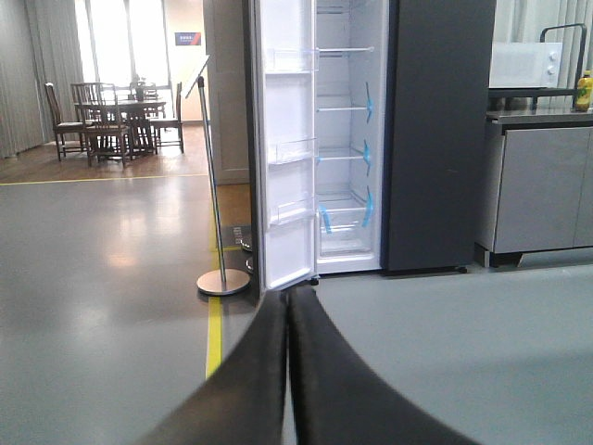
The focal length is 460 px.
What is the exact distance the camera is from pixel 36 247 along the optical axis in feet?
9.74

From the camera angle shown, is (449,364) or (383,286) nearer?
(449,364)

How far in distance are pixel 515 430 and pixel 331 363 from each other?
1.55 metres

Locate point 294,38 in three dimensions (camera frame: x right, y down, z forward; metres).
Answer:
(0.033, -0.674, 1.891)

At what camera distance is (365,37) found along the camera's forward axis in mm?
2322

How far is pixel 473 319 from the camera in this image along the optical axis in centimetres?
193.5

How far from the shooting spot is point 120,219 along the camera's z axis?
3537 millimetres

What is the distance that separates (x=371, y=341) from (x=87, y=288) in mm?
1453

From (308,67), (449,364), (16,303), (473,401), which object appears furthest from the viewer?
(16,303)

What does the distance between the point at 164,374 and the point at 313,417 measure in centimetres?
172.5

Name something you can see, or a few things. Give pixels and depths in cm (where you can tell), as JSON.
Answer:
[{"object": "tilted board", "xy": [196, 75]}, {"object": "white microwave", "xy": [521, 65], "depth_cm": 245.4}, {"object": "stanchion post", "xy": [211, 185]}, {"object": "yellow bottle", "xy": [584, 90]}, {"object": "fridge", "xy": [435, 139], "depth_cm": 219.9}, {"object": "small blue sign", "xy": [187, 38]}]

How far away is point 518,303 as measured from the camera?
205.3cm

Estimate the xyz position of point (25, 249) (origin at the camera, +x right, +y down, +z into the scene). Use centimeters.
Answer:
(-166.4, 30.2, 295.7)

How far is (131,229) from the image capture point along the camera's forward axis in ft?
10.78

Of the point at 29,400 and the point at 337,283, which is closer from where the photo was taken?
the point at 29,400

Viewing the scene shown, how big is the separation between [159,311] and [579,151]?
2201 mm

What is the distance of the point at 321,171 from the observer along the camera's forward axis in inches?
106.34

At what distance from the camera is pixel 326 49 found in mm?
2363
